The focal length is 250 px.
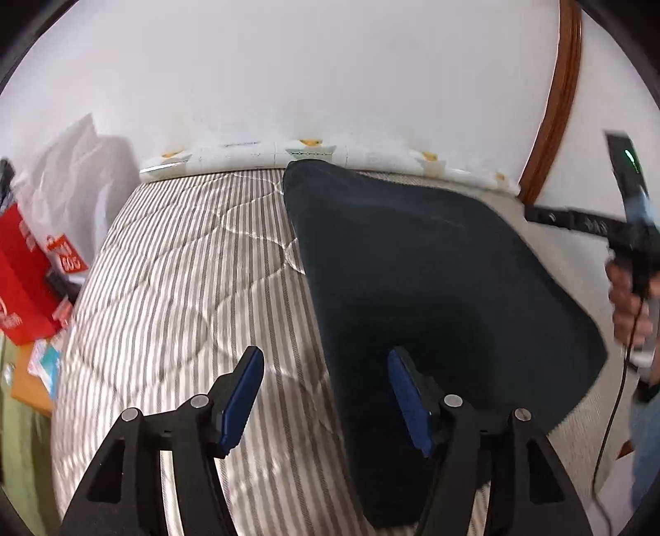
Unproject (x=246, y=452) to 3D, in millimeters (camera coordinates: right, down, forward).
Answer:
(-50, 106, 132)

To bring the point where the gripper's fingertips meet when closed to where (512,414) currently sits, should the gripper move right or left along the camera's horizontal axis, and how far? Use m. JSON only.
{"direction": "right", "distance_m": 0.063}

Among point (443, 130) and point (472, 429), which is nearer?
point (472, 429)

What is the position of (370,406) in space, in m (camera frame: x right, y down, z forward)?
(0.025, 0.067, 0.129)

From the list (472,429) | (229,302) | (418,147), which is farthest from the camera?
(418,147)

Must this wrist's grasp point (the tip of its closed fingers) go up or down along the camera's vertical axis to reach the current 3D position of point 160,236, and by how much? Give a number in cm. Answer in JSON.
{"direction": "up", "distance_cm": 9.6}

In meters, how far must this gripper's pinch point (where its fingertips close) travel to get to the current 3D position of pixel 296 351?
0.064

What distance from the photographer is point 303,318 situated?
0.208 metres

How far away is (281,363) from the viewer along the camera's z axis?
0.181 m

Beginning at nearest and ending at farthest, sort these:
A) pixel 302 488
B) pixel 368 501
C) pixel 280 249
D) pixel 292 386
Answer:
pixel 368 501, pixel 302 488, pixel 292 386, pixel 280 249

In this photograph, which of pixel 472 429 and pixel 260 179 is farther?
pixel 260 179

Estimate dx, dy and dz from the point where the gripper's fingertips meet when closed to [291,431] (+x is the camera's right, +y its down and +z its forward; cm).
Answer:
(-2.2, 5.8, 1.5)

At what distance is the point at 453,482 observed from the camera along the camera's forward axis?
0.139 ft

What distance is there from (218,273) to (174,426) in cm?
19.9

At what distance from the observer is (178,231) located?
0.899 ft

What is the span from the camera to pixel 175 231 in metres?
0.273

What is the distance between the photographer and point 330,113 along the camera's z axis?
353 millimetres

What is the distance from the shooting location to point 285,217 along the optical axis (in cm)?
30.7

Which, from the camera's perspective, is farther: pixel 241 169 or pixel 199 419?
pixel 241 169

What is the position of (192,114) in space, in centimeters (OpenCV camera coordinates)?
(-21.6, -27.8, 30.6)

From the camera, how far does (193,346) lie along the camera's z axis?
0.185 metres

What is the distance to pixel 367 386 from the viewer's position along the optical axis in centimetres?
13.6

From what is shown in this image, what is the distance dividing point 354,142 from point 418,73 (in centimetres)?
17.7

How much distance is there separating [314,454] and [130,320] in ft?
0.684

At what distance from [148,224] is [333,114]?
330 millimetres

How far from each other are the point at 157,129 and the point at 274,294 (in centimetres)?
37.3

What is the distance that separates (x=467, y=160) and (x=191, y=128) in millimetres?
541
